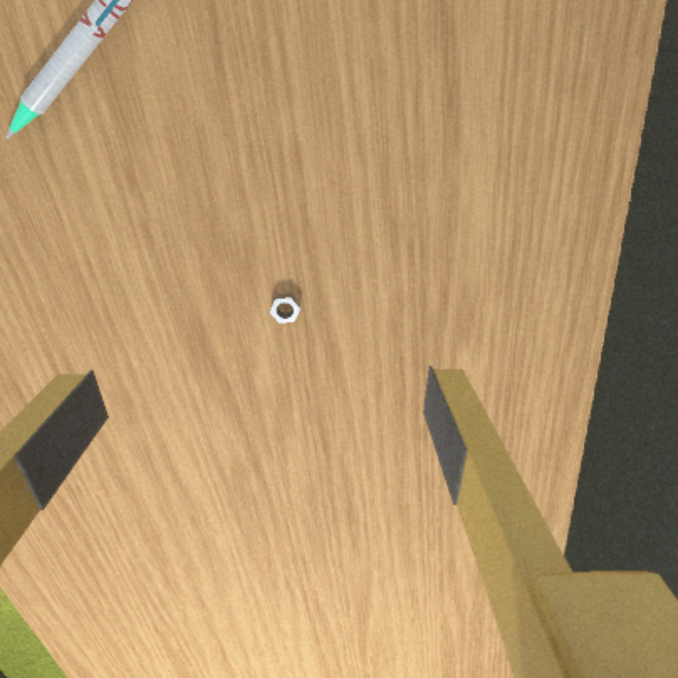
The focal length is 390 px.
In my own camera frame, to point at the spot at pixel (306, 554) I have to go down.
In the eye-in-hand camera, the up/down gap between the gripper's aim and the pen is 4.7 inches up.
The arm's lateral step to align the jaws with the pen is 3.0 inches to the left.
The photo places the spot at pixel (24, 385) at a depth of 10.3 inches.
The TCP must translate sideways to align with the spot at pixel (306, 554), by 0.1 inches to the right.
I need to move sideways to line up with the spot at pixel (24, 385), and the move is 7.2 inches to the left.
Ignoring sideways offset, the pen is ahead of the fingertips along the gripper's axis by 4.6 inches.
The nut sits 4.8 inches from the gripper's fingertips.
